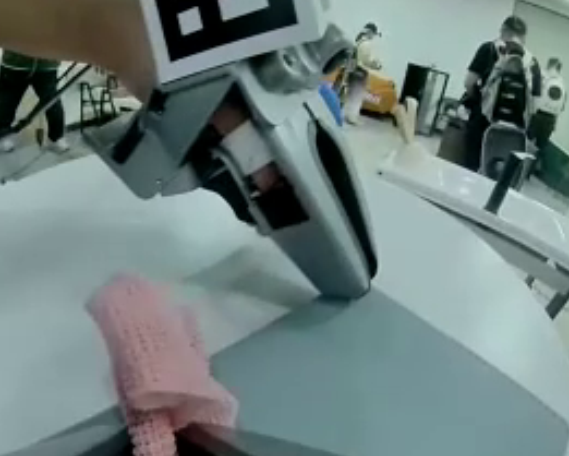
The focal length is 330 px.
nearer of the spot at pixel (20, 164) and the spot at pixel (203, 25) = The spot at pixel (203, 25)
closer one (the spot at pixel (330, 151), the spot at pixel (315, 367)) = The spot at pixel (315, 367)
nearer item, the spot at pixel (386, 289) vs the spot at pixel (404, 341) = The spot at pixel (404, 341)
